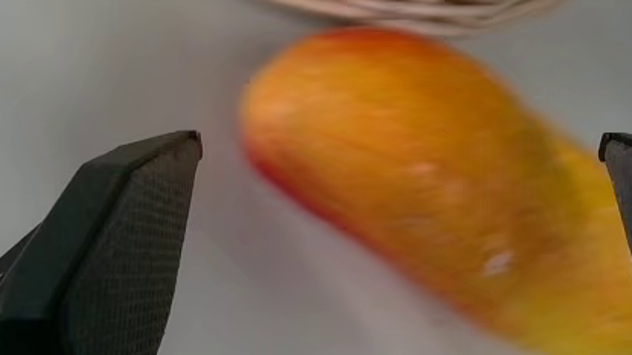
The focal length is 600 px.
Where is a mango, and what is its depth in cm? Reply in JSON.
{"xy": [379, 127], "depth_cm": 11.8}
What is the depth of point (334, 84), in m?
0.121
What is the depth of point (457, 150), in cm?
11.8
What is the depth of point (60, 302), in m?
0.059
